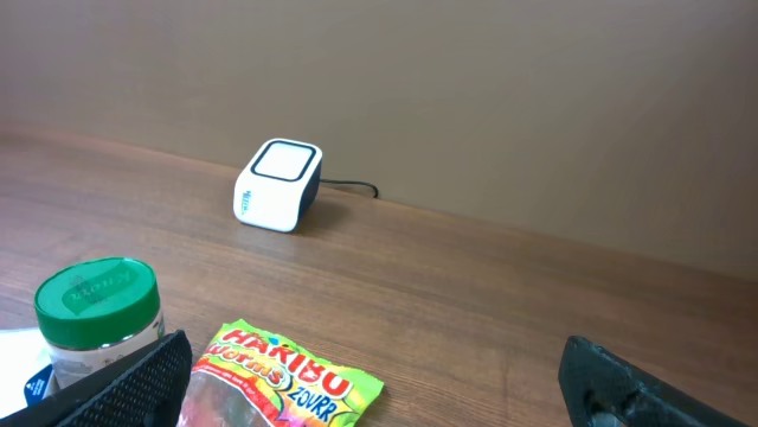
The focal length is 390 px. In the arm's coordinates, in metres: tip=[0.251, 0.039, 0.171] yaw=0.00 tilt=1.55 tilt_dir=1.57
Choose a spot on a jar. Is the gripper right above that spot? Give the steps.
Jar: at (98, 300)
Going straight down, the gripper lands: below the image
Gap right in the image ≈ -0.159 m
Gap up in the image ≈ 0.117 m
Image right, in the arm's axes = (cos(yaw), sin(yaw)) = (cos(0.00), sin(0.00)) = (1.000, 0.000)
Image up, in the arm's axes = (-sin(yaw), cos(yaw)) = (0.000, 1.000)
Move = gap right · image right + gap up · image up = -0.159 · (1.000, 0.000) + 0.117 · (0.000, 1.000) = (-0.159, 0.117) m
Goal = tip + move = (0.251, 0.039) + (-0.159, 0.117) = (0.092, 0.156) m
Length of the move = √((-0.159)² + 0.117²) = 0.197 m
Lined up (within 0.02 m)? 0.197 ≥ 0.02, so no
